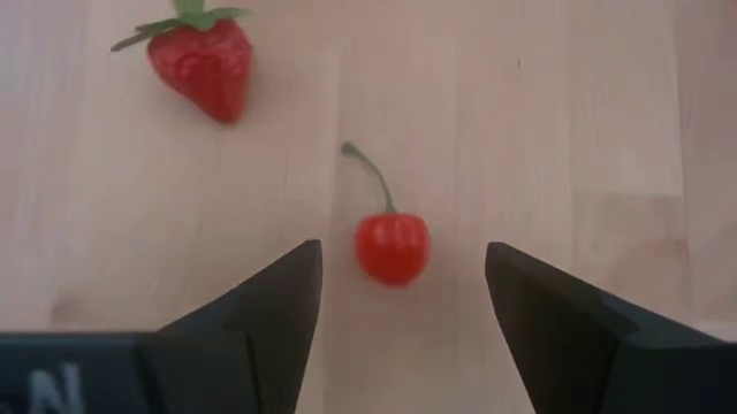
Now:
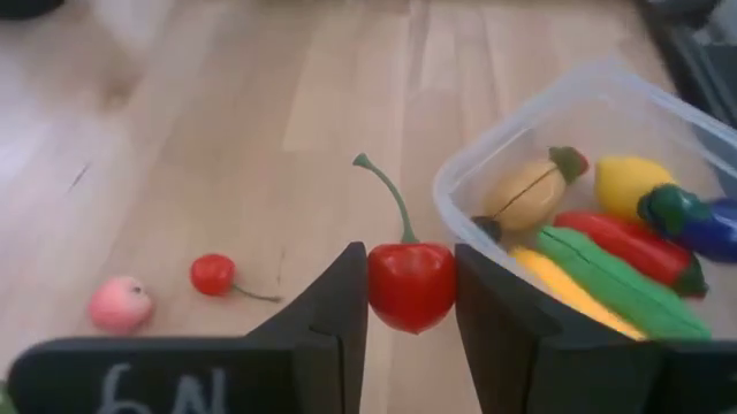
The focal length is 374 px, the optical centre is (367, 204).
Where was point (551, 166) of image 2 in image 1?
out of view
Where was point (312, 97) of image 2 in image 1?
out of view
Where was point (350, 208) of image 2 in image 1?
out of view
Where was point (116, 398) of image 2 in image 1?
on the gripper
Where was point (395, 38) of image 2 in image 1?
out of view
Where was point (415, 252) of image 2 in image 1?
moved
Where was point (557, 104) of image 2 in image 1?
out of view
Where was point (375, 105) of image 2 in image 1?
out of view
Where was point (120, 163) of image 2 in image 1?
out of view
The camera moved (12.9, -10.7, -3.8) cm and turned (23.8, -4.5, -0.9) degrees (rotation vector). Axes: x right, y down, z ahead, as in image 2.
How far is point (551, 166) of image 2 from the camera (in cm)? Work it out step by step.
In image 1: out of view, so can't triangulate
Estimated depth ≈ 24.3 cm
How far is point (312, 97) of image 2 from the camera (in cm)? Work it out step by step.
In image 1: out of view, so can't triangulate
Estimated depth ≈ 32.1 cm
